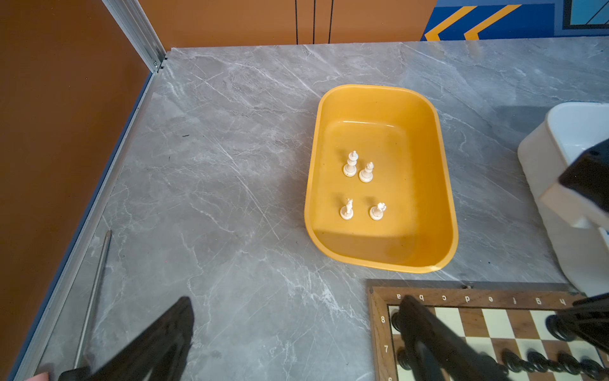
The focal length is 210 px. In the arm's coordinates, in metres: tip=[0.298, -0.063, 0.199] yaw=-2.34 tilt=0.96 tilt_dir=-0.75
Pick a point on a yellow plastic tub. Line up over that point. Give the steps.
Yellow plastic tub: at (379, 121)
Going straight down, the gripper lands at: (299, 309)
Error right in the picture ≈ 0.140 m
Error up in the picture ≈ 0.259 m
Picture right, in the arm's axes = (cos(yaw), sin(yaw)) = (cos(-2.34), sin(-2.34)) = (-0.696, -0.718)
Picture up, in the arm's axes = (-sin(yaw), cos(yaw)) = (0.718, -0.696)
Move = error right · picture right + error up · picture up = 0.140 · (-0.696, -0.718) + 0.259 · (0.718, -0.696) = (0.089, -0.281) m
New position = tip + move = (0.298, -0.063) + (0.089, -0.281) = (0.387, -0.344) m
Length of the move = √(0.089² + (-0.281)²) = 0.295 m
Lined up before the move (within 0.02 m)? 0.295 ≥ 0.02, so no
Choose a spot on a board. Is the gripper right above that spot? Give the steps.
Board: at (498, 320)
Going straight down, the gripper lands at: (299, 309)
Error right in the picture ≈ 0.217 m
Error up in the picture ≈ -0.013 m
Picture right, in the arm's axes = (cos(yaw), sin(yaw)) = (cos(-2.34), sin(-2.34)) = (-0.696, -0.718)
Picture up, in the arm's axes = (-sin(yaw), cos(yaw)) = (0.718, -0.696)
Move = error right · picture right + error up · picture up = 0.217 · (-0.696, -0.718) + (-0.013) · (0.718, -0.696) = (-0.160, -0.147) m
New position = tip + move = (0.298, -0.063) + (-0.160, -0.147) = (0.138, -0.210) m
Length of the move = √((-0.160)² + (-0.147)²) = 0.217 m
Lined up (within 0.02 m)? 0.217 ≥ 0.02, so no
